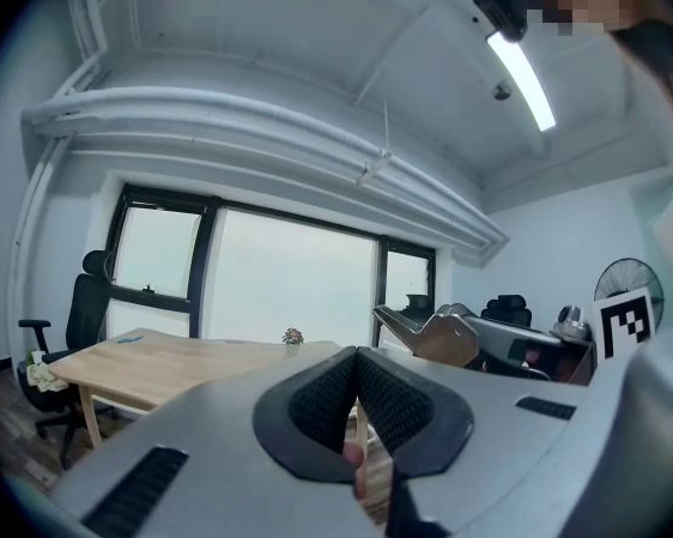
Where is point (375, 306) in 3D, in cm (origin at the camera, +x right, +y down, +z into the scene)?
(39.8, 38.6, 181.3)

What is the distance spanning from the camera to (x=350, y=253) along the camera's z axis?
1.826 metres

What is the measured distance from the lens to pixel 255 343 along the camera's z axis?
1.098 metres

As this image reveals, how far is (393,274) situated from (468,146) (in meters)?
2.245

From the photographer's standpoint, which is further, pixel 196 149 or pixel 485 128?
pixel 485 128

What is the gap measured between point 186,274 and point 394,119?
2700 millimetres

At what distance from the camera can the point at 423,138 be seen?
1906 millimetres

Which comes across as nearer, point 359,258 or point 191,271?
point 191,271

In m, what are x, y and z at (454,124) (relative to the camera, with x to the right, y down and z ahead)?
(1.478, -1.855, 1.626)

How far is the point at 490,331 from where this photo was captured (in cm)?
13.8

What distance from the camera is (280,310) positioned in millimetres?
1531

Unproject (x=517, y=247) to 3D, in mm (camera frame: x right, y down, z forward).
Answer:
(2601, -288, 1875)

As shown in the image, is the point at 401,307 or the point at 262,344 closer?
the point at 262,344

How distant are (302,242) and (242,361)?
1.112 metres

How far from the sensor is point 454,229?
201.2 centimetres

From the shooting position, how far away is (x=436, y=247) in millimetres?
2122

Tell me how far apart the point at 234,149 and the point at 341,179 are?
0.832 meters

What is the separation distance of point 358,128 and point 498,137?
2053 millimetres

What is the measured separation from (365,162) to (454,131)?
182.3 centimetres

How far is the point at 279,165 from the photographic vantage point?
1233 millimetres

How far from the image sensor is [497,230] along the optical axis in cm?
177.2
